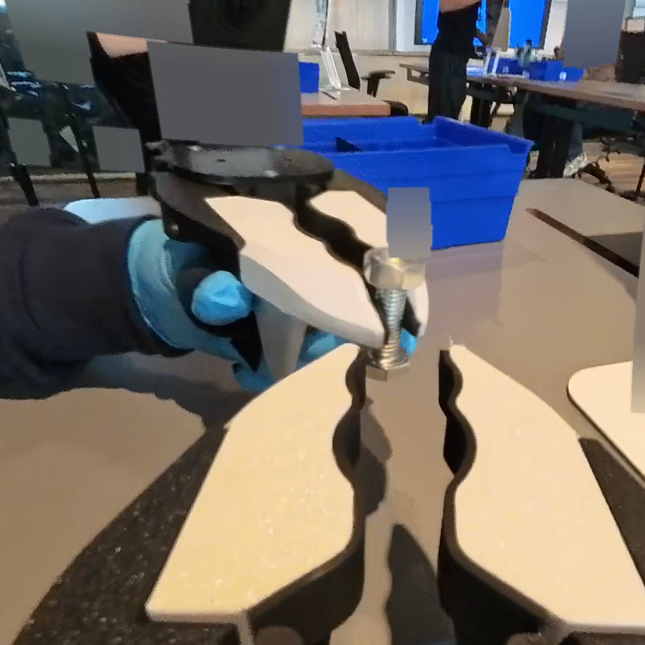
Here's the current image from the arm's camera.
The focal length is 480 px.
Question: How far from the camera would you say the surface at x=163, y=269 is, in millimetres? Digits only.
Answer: 242

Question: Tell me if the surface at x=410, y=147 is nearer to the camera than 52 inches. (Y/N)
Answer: Y

